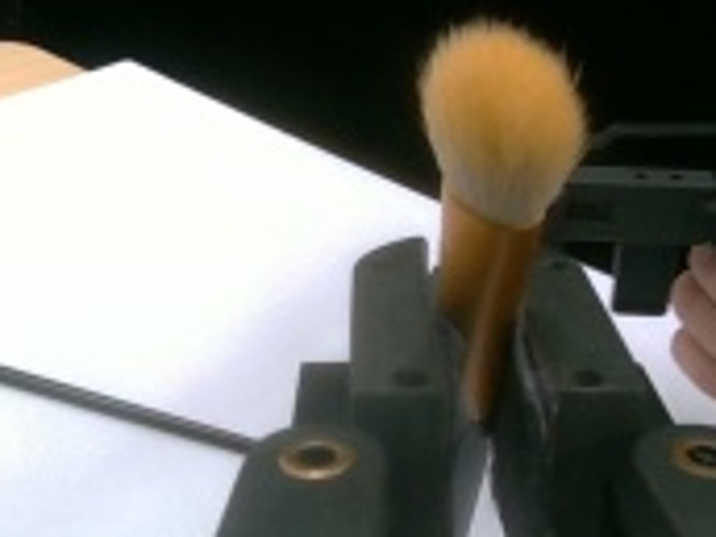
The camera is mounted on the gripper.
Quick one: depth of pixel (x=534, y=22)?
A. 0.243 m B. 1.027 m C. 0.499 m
B

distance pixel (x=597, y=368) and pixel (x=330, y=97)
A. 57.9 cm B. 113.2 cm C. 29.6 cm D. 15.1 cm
B

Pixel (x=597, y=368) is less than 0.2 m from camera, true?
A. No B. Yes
B

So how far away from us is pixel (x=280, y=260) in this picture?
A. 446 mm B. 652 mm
A

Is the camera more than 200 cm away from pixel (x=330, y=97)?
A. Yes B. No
B

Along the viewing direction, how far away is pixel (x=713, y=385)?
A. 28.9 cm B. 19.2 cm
A

